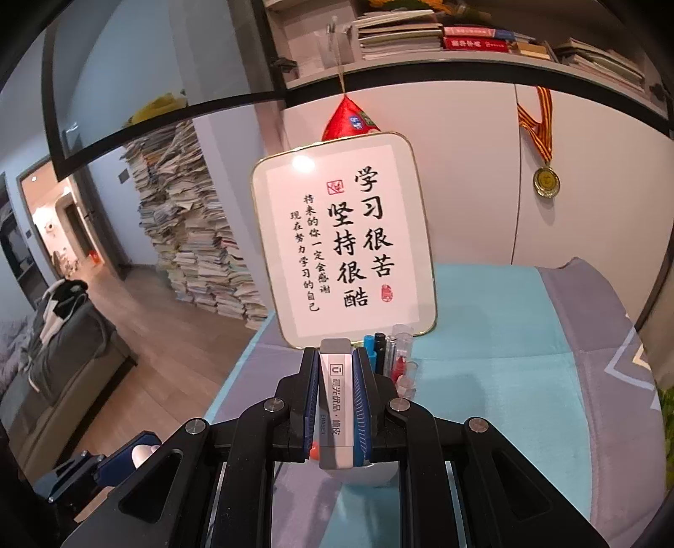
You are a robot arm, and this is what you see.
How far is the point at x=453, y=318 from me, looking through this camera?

about 30.7 cm

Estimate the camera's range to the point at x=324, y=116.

about 47.9 cm

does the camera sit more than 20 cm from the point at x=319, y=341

yes

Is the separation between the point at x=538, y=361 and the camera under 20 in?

yes

